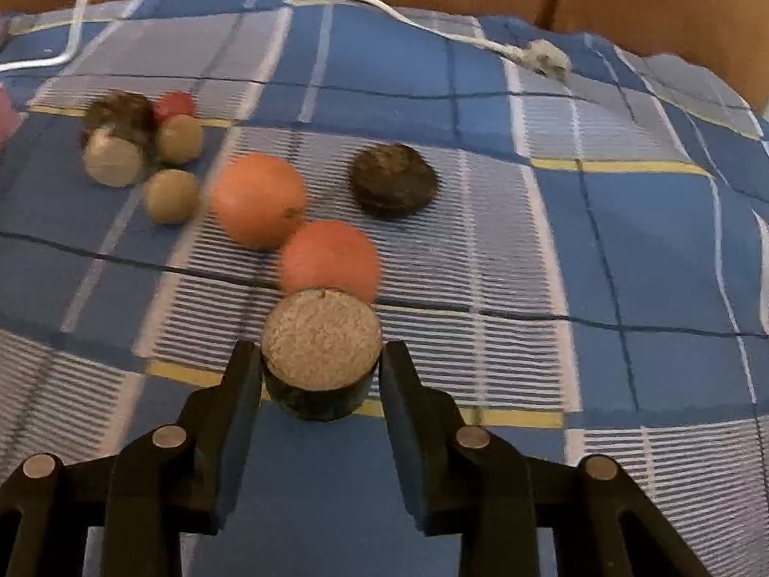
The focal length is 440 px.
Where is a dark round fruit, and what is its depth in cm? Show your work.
Position in the image: (394, 180)
Edge pixels: (348, 181), (439, 181)
Apparent size = 439 - 348 = 91 px
True size: about 4.3 cm
Depth = focal length * true size / apparent size = 440 * 4.3 / 91 = 20.8 cm
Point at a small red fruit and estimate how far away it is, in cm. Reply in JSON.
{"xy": [175, 105], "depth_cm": 23.5}
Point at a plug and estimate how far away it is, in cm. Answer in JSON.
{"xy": [544, 59], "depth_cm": 28.5}
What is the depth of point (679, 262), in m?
0.190
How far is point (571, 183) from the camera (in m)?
0.226
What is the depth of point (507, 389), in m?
0.151
